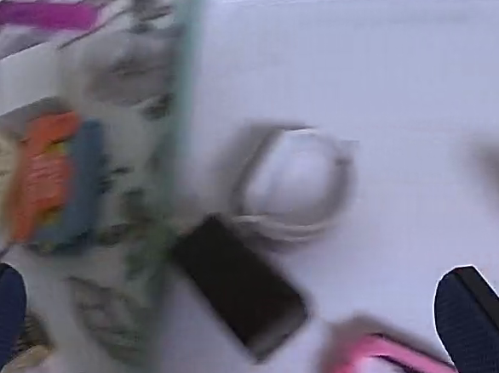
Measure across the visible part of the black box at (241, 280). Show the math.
True size ≈ 2.6 cm
Edge pixels: (210, 309), (265, 259)
Size in the image = sqrt((265 - 210)^2 + (309 - 259)^2) = 74 px
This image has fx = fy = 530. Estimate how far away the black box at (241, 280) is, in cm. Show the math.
Distance from the camera = focal length * true size / size in the image = 530 * 2.6 / 74 = 18.6 cm
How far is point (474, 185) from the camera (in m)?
0.224
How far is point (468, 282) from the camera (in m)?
0.096
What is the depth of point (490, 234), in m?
0.210
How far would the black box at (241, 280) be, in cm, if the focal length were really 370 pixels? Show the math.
Distance from the camera = focal length * true size / size in the image = 370 * 2.6 / 74 = 13.0 cm
